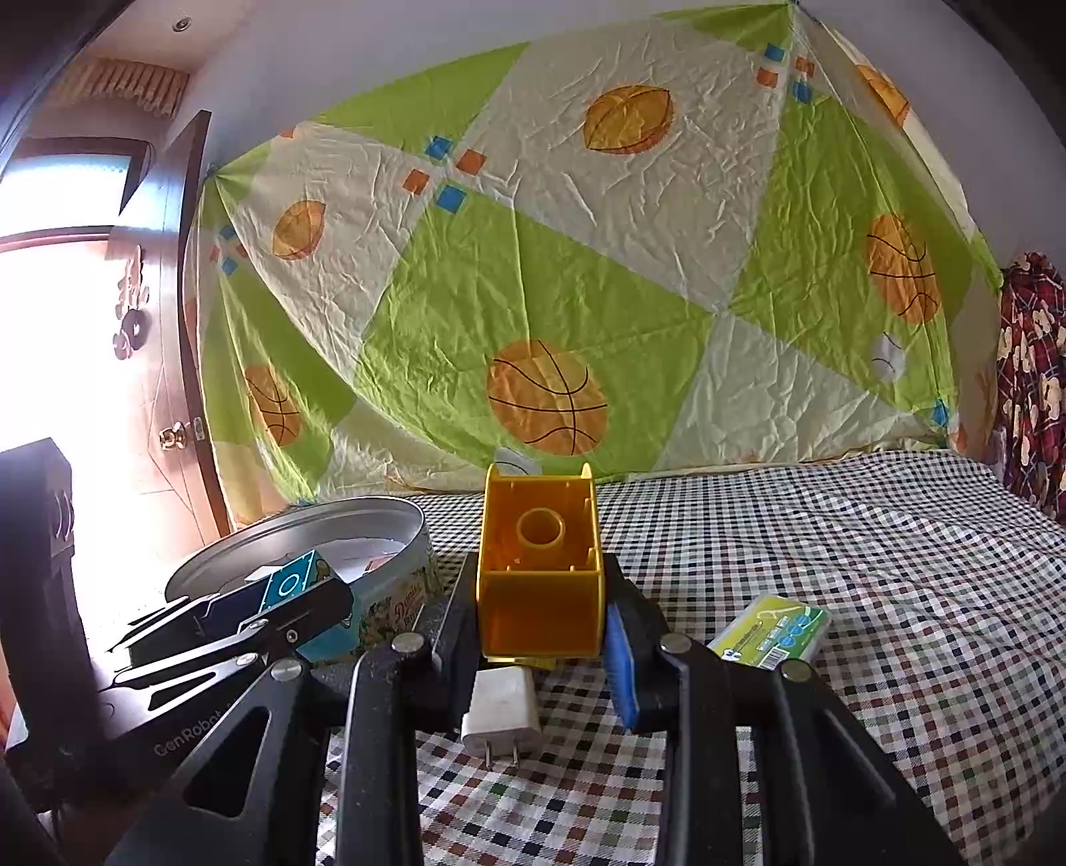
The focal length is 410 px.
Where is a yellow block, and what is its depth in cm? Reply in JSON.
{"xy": [539, 579], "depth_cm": 9.6}
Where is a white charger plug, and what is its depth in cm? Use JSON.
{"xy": [502, 706], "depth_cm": 17.1}
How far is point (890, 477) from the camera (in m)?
0.339
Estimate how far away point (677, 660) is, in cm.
7.0
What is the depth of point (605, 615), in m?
0.094
